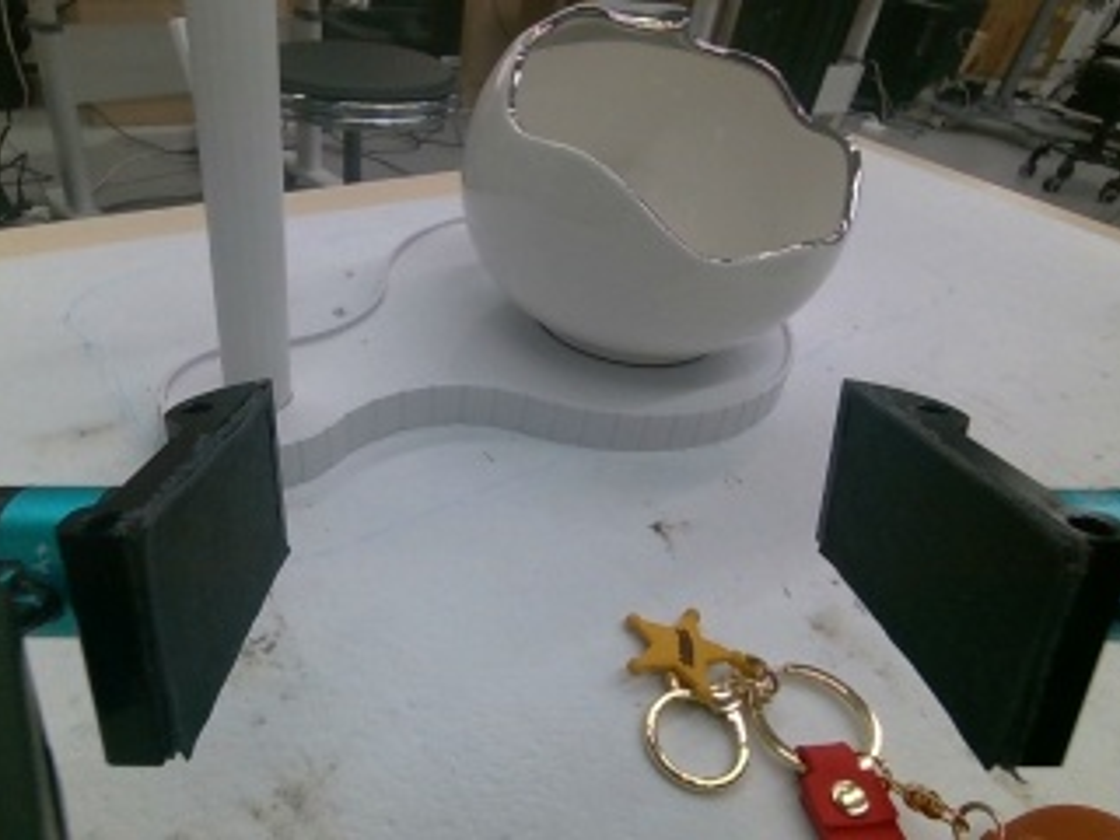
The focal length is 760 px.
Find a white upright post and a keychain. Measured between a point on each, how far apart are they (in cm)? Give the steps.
White upright post: at (232, 194), depth ≈ 18.7 cm
Keychain: at (722, 698), depth ≈ 18.0 cm
Difference in the image plane ≈ 17.0 cm
Depth difference = 18.7 - 18.0 = 0.7 cm
Total distance = √(difference in the image plane² + depth difference²) = √(17.0² + 0.7²) = 17.0 cm
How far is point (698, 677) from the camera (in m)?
0.181
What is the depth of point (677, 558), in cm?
21.7
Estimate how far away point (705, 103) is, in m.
0.299
